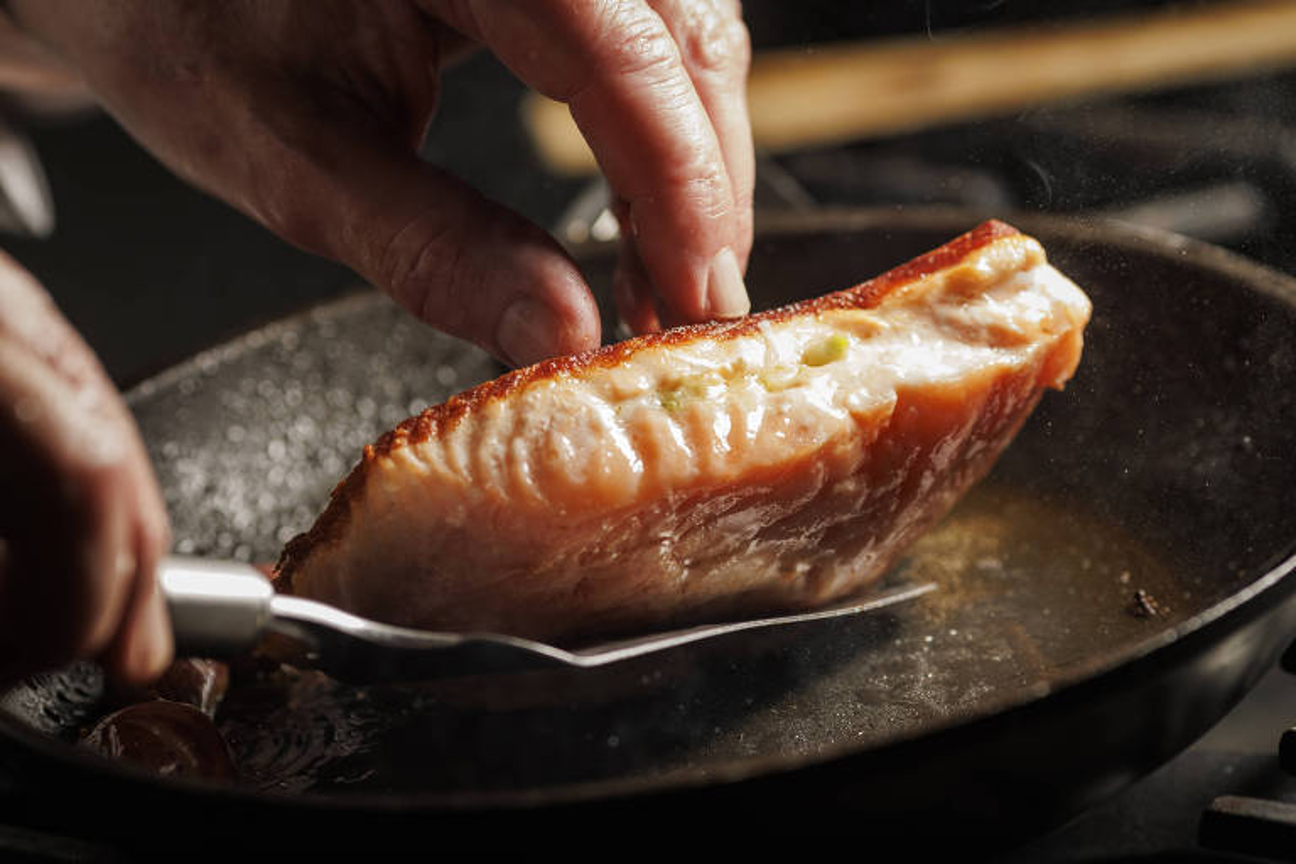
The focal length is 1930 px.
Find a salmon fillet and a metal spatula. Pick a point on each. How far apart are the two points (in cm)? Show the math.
Salmon fillet: at (704, 458), depth ≈ 35.4 cm
Metal spatula: at (402, 652), depth ≈ 33.7 cm
Gap in the image plane ≈ 6.3 cm
Depth gap = 35.4 - 33.7 = 1.7 cm
Straight-line distance = √(gap in the image plane² + depth gap²) = √(6.3² + 1.7²) = 6.5 cm
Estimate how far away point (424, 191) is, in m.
0.42
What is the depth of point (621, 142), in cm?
39.8
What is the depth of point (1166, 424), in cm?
44.0
